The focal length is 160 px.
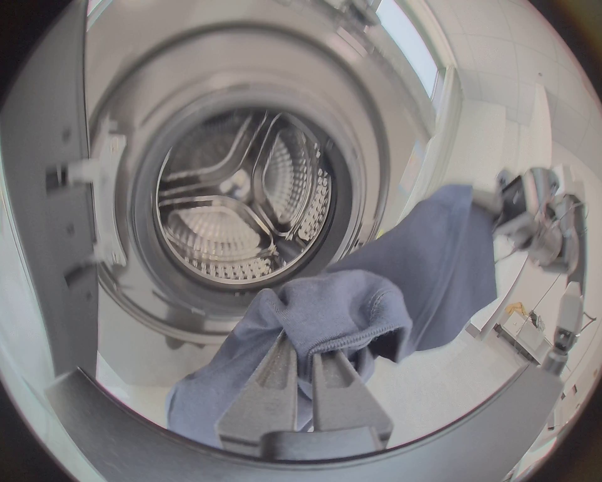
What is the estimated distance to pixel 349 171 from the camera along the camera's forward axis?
0.719 feet

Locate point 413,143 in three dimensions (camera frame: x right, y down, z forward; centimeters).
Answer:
(22.2, -19.1, 25.1)

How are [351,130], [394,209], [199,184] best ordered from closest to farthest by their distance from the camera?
[351,130] → [394,209] → [199,184]

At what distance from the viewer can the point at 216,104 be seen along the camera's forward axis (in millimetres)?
109

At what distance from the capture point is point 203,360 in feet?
0.812

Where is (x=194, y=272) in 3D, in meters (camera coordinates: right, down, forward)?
(-0.180, 0.055, 0.245)

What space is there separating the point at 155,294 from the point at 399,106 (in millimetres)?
455

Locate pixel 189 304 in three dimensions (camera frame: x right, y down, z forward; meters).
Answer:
(-0.155, 0.089, 0.192)

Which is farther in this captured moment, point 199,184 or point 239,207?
point 239,207

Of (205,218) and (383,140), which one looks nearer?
(383,140)

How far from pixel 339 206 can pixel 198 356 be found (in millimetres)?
385

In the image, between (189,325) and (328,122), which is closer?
(328,122)

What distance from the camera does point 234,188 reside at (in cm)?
41.7

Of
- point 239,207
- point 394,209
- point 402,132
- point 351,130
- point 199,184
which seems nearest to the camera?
point 351,130

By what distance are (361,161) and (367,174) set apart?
2.8cm

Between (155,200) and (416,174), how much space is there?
469 millimetres

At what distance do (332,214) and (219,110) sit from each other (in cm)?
24.1

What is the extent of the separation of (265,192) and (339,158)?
0.297m

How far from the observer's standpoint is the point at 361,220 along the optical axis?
0.289m

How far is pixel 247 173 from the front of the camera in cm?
41.0

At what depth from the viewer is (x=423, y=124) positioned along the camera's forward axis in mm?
233

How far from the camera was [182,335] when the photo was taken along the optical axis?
0.659 feet

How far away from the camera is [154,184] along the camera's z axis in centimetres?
12.7
